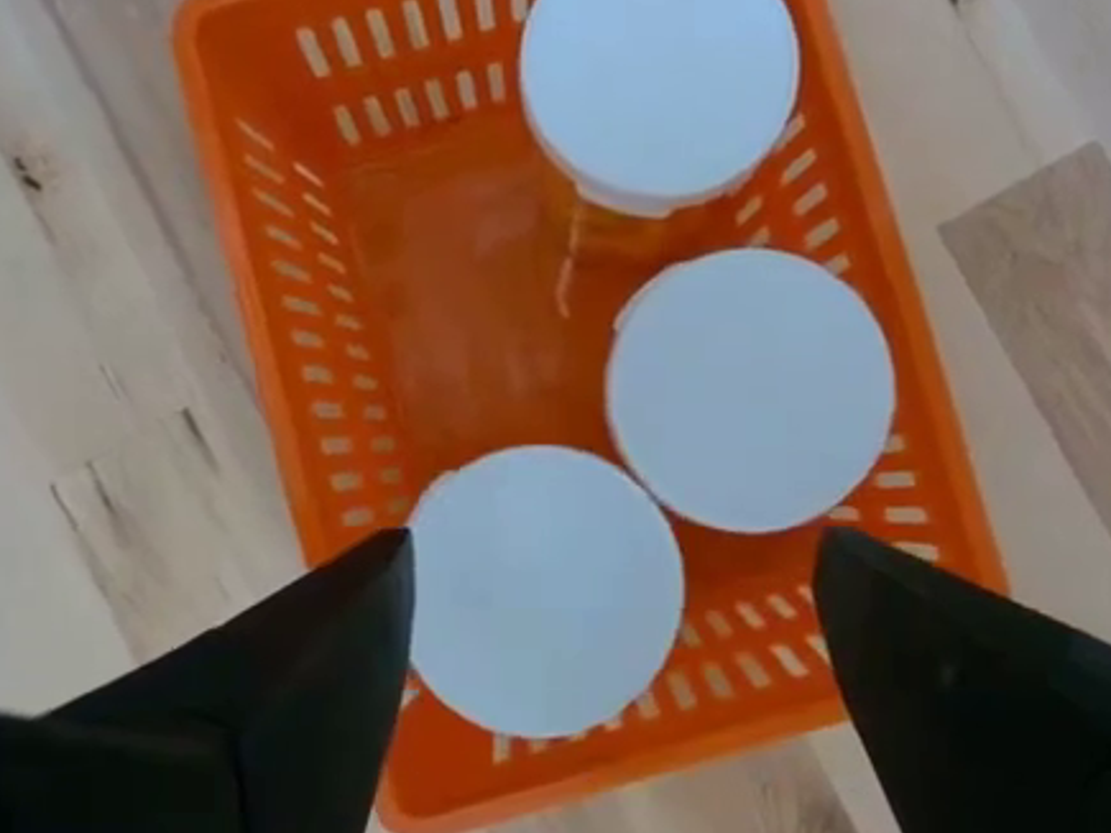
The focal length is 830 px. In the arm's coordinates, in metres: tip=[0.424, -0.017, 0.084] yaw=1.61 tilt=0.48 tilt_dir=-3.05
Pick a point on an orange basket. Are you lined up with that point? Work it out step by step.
Orange basket: pixel (430, 366)
Spot straight below the gripper: (617, 560)
Error right in the picture ≈ -0.040 m
Error up in the picture ≈ 0.043 m
Picture right, in the arm's axes = (cos(yaw), sin(yaw)) = (cos(1.61), sin(1.61)) = (-0.039, 0.999)
Picture up, in the arm's axes = (-sin(yaw), cos(yaw)) = (-0.999, -0.039)
Move = error right * picture right + error up * picture up = -0.040 * (-0.039, 0.999) + 0.043 * (-0.999, -0.039) = (-0.041, -0.042) m
Goal = tip + move = (0.424, -0.017) + (-0.041, -0.042) = (0.383, -0.059) m
Length of the move = sqrt((-0.041)^2 + (-0.042)^2) = 0.059 m
Lined up (within 0.02 m)? 0.059 >= 0.02, so no
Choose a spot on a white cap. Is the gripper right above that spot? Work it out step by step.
White cap: pixel (749, 359)
Spot straight below the gripper: (617, 560)
Error right in the picture ≈ 0.021 m
Error up in the picture ≈ 0.031 m
Picture right, in the arm's axes = (cos(yaw), sin(yaw)) = (cos(1.61), sin(1.61)) = (-0.039, 0.999)
Picture up, in the arm's axes = (-sin(yaw), cos(yaw)) = (-0.999, -0.039)
Move = error right * picture right + error up * picture up = 0.021 * (-0.039, 0.999) + 0.031 * (-0.999, -0.039) = (-0.032, 0.020) m
Goal = tip + move = (0.424, -0.017) + (-0.032, 0.020) = (0.392, 0.003) m
Length of the move = sqrt((-0.032)^2 + 0.020^2) = 0.038 m
Lined up (within 0.02 m)? 0.038 >= 0.02, so no
